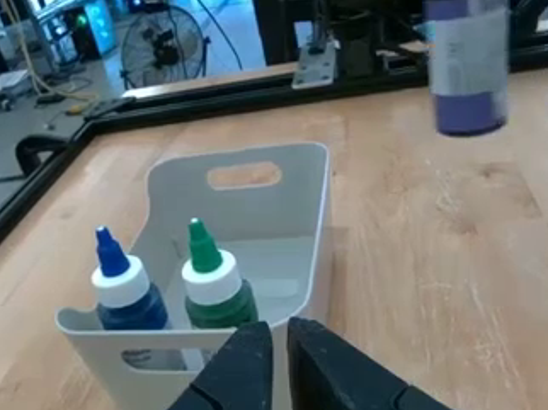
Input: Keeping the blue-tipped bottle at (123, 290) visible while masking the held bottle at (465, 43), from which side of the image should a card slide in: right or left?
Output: Right
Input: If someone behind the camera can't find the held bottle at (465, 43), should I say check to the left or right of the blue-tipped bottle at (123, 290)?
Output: Right
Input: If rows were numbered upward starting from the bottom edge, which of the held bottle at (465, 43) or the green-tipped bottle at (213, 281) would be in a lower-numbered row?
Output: The green-tipped bottle
